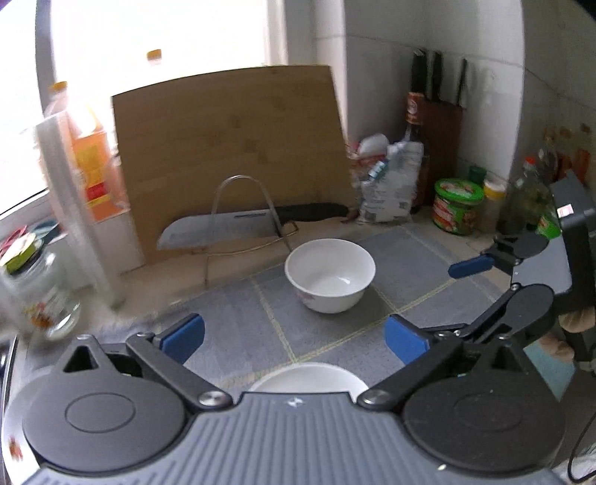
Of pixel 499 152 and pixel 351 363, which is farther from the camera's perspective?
pixel 499 152

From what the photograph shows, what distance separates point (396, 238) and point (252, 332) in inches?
11.59

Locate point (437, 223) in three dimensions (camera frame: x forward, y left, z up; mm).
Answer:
(490, -276, 52)

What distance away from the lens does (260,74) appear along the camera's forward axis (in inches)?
13.89

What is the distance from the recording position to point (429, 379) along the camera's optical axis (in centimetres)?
6.8

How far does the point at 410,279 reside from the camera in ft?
1.260

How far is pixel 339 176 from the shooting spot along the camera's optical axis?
1.460 ft

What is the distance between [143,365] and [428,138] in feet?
1.850

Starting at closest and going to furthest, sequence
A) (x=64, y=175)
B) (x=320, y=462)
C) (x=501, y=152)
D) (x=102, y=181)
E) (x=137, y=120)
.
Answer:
(x=320, y=462) → (x=64, y=175) → (x=137, y=120) → (x=102, y=181) → (x=501, y=152)

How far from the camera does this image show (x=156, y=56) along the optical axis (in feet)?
1.038

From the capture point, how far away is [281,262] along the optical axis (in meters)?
0.430

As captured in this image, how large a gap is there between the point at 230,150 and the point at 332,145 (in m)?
0.166

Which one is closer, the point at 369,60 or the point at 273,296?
the point at 273,296

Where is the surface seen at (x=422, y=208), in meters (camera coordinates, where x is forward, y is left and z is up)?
(0.552, -0.272, 0.090)

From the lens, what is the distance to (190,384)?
0.213 feet

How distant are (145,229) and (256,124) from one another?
0.704 feet

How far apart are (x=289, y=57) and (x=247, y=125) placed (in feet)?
0.780

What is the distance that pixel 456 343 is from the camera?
0.299ft

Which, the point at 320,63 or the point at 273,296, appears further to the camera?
the point at 320,63

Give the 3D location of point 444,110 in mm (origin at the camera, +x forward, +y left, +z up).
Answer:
(446, -296, 278)

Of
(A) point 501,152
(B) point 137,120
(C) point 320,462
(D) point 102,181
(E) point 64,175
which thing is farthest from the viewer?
(A) point 501,152

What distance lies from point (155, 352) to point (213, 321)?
0.869 ft

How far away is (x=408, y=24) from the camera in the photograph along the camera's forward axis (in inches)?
16.36
